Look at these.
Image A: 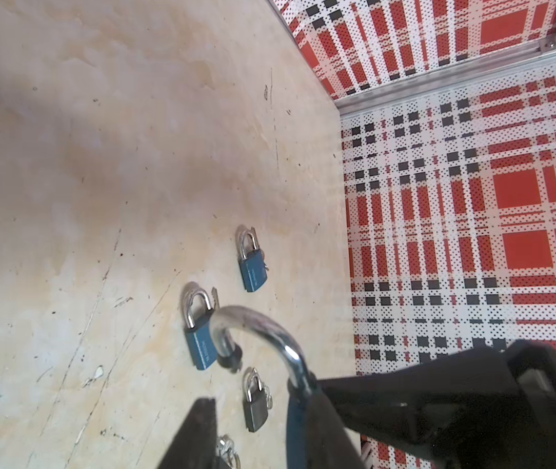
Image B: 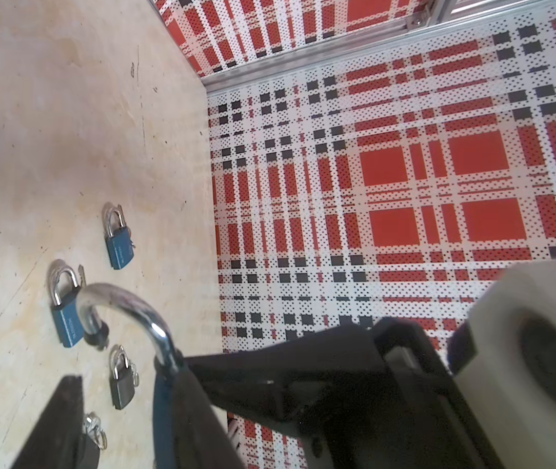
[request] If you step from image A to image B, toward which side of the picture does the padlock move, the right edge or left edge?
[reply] Left edge.
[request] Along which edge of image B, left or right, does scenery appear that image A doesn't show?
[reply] Right.
